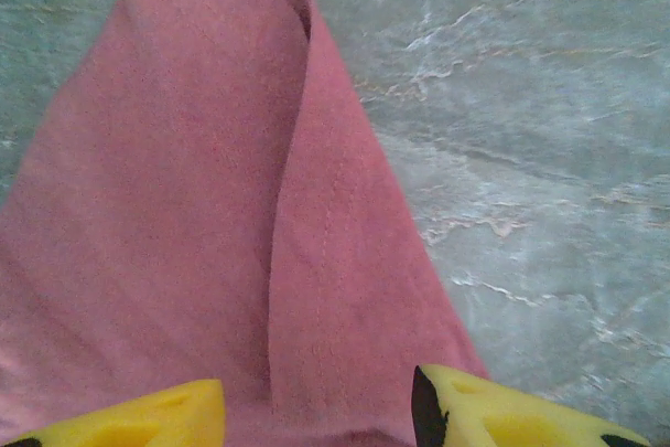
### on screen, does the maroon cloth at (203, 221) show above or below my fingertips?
above

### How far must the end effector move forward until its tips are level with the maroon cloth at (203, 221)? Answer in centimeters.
4.8

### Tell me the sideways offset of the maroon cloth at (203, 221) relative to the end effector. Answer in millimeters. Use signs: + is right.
-35

